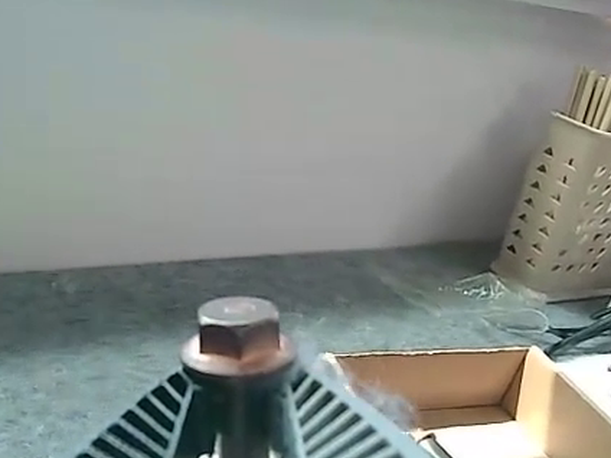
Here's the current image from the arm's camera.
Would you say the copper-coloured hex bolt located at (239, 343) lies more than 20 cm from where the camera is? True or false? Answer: false
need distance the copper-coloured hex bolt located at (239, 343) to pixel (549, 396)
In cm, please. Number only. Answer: 35.3
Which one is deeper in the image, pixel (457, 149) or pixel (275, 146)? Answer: pixel (457, 149)
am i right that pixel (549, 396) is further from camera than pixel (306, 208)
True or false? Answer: false
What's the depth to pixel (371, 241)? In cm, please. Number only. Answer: 63.5
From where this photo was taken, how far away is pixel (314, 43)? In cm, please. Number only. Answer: 51.0
